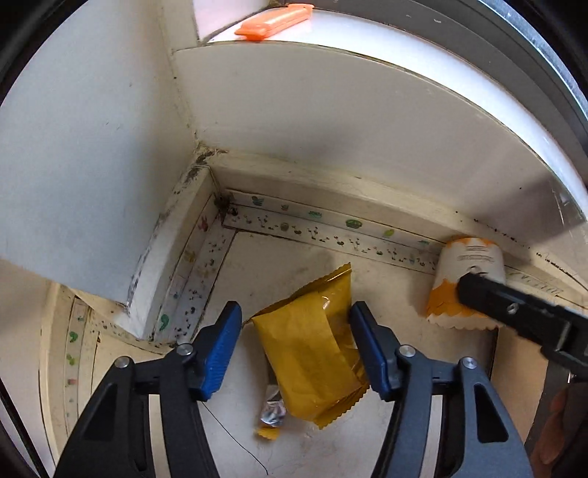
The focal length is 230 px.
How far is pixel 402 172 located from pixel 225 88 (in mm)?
97

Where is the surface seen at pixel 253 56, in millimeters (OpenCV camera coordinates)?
(-15, -75, 64)

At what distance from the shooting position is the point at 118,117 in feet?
0.179

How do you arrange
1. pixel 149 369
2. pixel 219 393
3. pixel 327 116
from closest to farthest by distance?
pixel 149 369, pixel 327 116, pixel 219 393

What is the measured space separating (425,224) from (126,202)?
0.161m

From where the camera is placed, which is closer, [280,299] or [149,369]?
[149,369]

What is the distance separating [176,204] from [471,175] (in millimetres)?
160

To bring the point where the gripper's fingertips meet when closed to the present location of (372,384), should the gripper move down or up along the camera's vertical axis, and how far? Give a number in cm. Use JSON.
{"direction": "down", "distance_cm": 1.8}

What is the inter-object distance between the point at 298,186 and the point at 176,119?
7.6cm

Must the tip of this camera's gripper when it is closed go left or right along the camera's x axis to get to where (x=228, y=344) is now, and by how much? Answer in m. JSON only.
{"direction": "left", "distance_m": 0.029}

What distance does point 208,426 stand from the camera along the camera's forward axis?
104 mm

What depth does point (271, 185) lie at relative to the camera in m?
0.128

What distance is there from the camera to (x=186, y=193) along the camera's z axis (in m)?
0.113

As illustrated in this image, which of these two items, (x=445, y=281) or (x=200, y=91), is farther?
(x=445, y=281)

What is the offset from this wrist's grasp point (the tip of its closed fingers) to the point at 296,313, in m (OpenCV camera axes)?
(0.002, -0.003, -0.023)

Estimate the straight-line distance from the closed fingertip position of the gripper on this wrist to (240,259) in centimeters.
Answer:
4.5

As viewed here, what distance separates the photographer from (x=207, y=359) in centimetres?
7.4

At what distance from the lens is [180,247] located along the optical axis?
11.4 cm

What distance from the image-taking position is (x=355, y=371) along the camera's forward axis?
0.316 feet

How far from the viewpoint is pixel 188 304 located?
0.126m

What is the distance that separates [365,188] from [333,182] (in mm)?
18

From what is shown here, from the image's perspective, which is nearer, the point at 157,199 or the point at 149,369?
the point at 149,369

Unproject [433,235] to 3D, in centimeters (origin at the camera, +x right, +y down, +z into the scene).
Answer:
(9.4, -0.9, 13.0)

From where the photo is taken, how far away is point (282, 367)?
10.0 centimetres

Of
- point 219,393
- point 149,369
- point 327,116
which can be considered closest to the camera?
point 149,369

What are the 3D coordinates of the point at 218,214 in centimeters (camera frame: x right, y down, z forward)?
(-5.0, -2.3, 14.6)

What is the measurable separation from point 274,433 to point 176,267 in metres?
0.115
